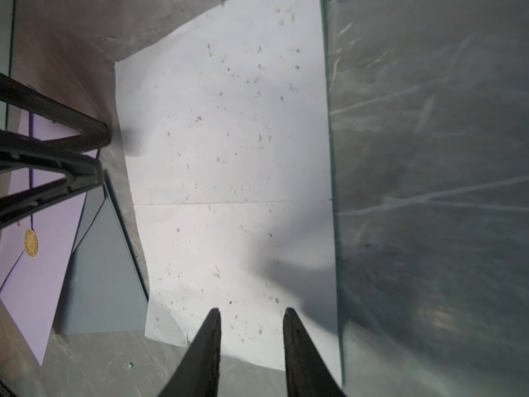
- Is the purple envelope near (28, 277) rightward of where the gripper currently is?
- No.
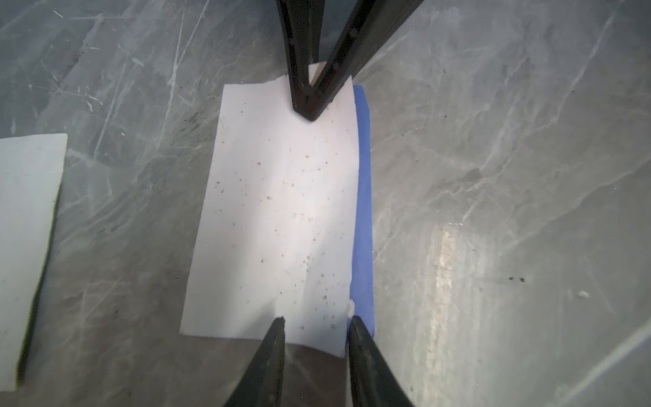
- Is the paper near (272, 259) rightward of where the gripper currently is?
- No.
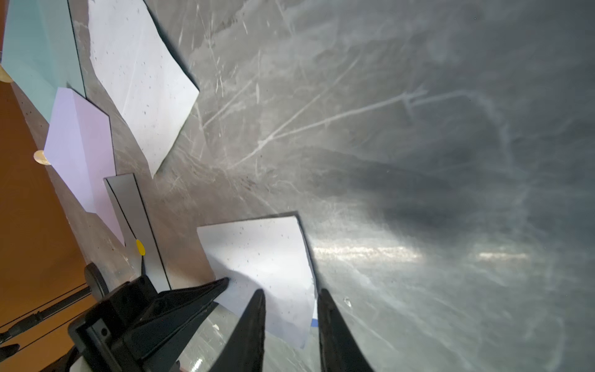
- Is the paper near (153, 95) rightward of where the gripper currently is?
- No.
